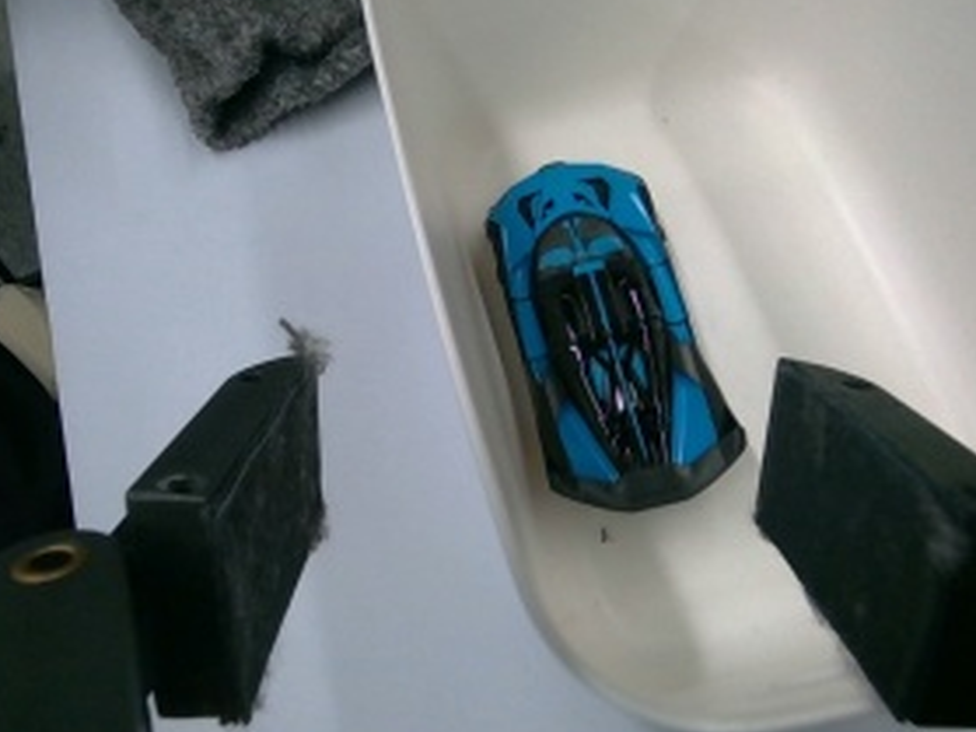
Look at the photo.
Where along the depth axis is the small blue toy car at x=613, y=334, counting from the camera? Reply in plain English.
276 millimetres or so.
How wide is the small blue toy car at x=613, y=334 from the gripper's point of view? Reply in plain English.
The small blue toy car at x=613, y=334: about 63 millimetres.
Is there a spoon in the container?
No, there isn't.
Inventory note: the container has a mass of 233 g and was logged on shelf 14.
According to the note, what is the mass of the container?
The note gives the container's mass as 233 g.
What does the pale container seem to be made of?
It seems to be made of smooth plastic.
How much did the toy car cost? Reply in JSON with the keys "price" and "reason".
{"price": null, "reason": "The photo doesn't show what the toy car cost, so I can't tell."}
